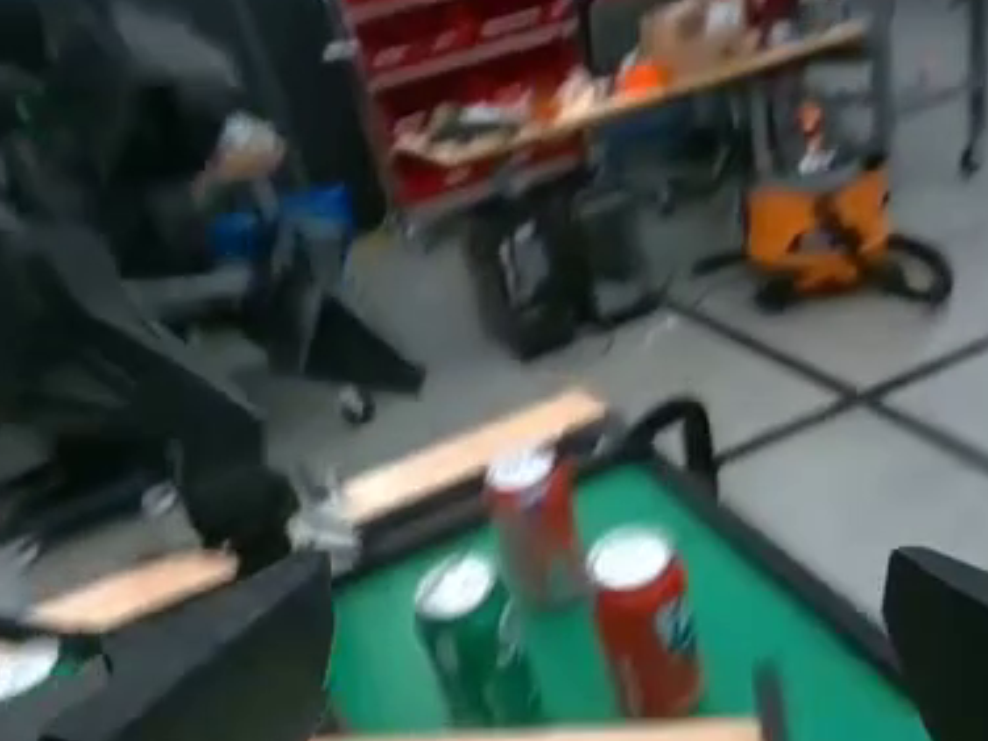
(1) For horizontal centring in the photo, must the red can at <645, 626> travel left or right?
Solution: left
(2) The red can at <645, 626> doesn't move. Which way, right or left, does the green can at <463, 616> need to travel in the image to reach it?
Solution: right
